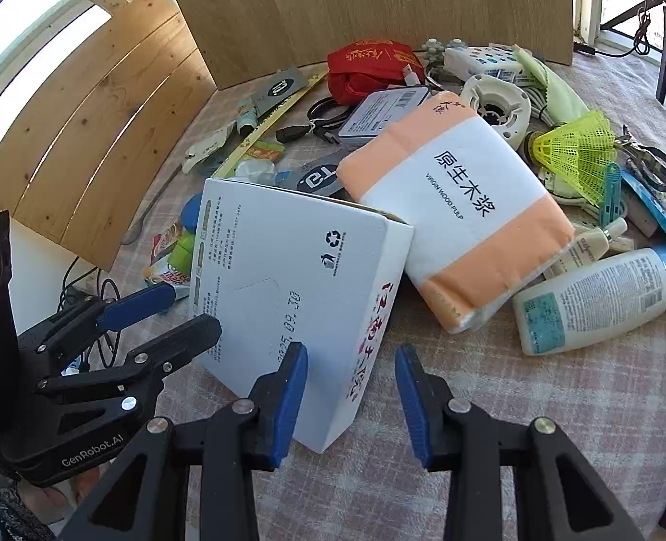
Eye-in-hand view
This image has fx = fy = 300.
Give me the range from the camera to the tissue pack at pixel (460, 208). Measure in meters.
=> 0.124
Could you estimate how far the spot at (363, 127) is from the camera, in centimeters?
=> 21.3
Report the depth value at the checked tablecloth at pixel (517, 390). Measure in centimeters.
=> 13.4
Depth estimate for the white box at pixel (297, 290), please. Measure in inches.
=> 5.1
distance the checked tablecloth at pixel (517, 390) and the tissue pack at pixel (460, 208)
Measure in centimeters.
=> 10.7
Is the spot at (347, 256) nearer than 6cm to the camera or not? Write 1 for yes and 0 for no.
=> 0
